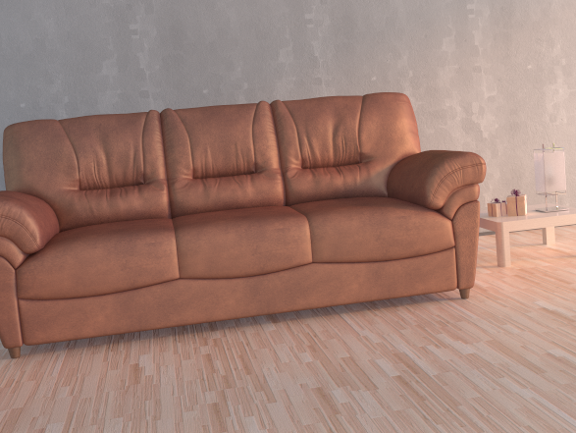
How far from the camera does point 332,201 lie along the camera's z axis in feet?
13.5

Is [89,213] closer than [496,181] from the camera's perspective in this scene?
Yes

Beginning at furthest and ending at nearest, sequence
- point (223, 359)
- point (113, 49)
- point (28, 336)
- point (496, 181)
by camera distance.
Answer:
point (496, 181), point (113, 49), point (28, 336), point (223, 359)

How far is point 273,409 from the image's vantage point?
2.63 meters

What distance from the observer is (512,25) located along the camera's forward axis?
5544mm

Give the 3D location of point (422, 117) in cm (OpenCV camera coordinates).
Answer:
(86, -63, 551)

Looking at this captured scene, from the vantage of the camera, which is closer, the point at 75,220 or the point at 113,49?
the point at 75,220

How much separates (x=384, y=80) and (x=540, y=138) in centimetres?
113

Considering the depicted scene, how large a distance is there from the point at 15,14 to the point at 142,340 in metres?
2.38

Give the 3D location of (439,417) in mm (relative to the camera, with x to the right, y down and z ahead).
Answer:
(424, 564, 2420)

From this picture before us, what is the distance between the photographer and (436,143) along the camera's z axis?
554cm

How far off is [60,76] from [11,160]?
1.09 m

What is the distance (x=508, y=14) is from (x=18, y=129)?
313 cm

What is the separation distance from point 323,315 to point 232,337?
0.45 m

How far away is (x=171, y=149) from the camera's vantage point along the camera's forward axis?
4.28m

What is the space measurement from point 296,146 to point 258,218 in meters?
0.74

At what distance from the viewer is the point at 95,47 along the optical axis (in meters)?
5.17

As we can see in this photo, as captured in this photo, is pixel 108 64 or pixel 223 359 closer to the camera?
pixel 223 359

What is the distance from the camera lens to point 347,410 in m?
2.56

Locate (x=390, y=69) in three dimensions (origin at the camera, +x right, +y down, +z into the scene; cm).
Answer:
(64, -93, 545)

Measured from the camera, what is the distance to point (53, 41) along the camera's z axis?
5.13m

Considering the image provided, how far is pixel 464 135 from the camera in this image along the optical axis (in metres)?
5.57

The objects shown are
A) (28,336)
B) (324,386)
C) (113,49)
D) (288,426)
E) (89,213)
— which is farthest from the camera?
(113,49)
